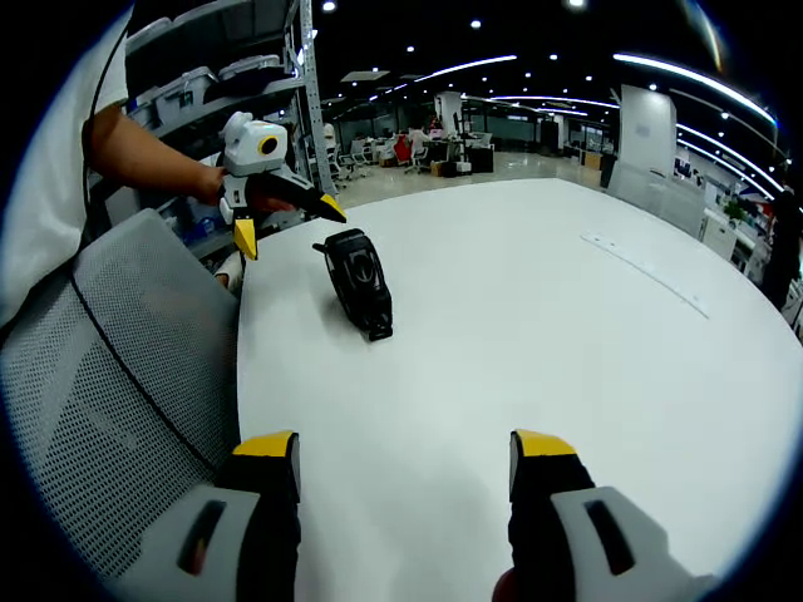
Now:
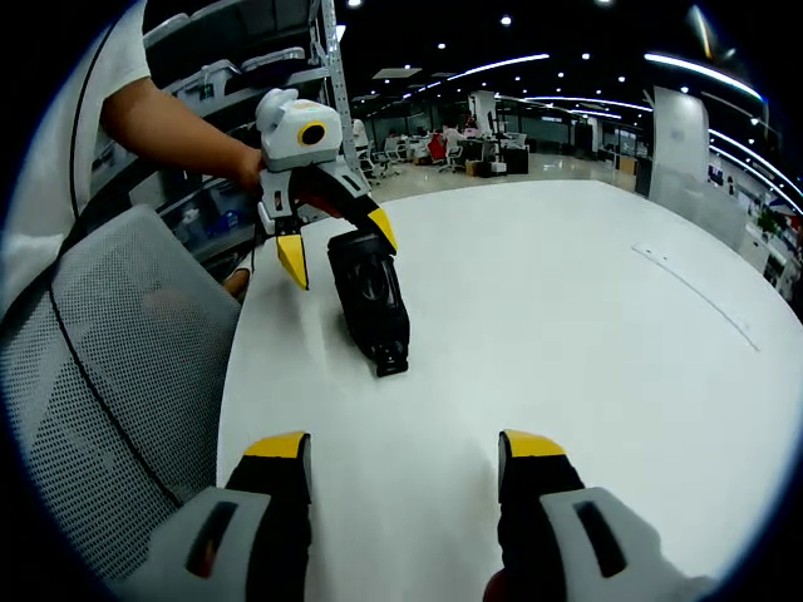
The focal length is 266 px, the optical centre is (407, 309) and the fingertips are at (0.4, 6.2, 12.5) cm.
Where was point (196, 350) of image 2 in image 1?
[202, 342]
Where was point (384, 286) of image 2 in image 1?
[373, 271]
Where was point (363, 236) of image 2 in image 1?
[354, 234]
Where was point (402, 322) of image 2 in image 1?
[386, 300]
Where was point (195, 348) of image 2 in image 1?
[201, 340]
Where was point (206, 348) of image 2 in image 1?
[212, 339]
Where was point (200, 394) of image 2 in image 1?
[210, 381]
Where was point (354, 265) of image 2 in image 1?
[350, 255]
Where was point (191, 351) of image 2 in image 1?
[198, 343]
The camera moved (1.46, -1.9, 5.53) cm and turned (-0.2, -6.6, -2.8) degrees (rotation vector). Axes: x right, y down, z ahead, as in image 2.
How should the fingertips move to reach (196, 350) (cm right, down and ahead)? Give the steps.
Same point in image 1: (202, 342)
Lens distortion: too large to triangulate
Depth by eye ≈ 20.0 cm
Right of the camera ≈ -20.9 cm
Down from the camera ≈ 4.1 cm
From the fingertips = (right, down, depth) − fingertips = (-20.9, 4.1, 20.0) − (0.4, 6.2, 12.5) = (-21.3, -2.1, 7.5) cm
Would closing now pinch that exact spot? no
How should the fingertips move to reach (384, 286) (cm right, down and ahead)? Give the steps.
Same point in image 1: (373, 271)
Lens distortion: small
Without the rotation = (373, 271) rotated by (0.2, 6.6, 2.8) degrees = (406, 269)
Disparity in x = 406 − 384 = 22 px
Pixels from centre = 406 − 407 = -1 px
Depth = (focal length × move right − pixels from centre × move ahead) / disparity = (266 × 1.46 − (-1) × 5.53) / 22 = (388.36 − (-5.53)) / 22 = 393.89 / 22 = 17.9 cm
Right of the camera = (x − centre x) × depth / focal length = (384 − 407) × 17.9 / 266 = -1.5 cm
Down from the camera = (y − centre y) × depth / focal length = (286 − 309) × 17.9 / 266 = -1.5 cm
From the fingertips = (right, down, depth) − fingertips = (-1.5, -1.5, 17.9) − (0.4, 6.2, 12.5) = (-1.9, -7.7, 5.4) cm
Would closing now pinch that exact spot? no
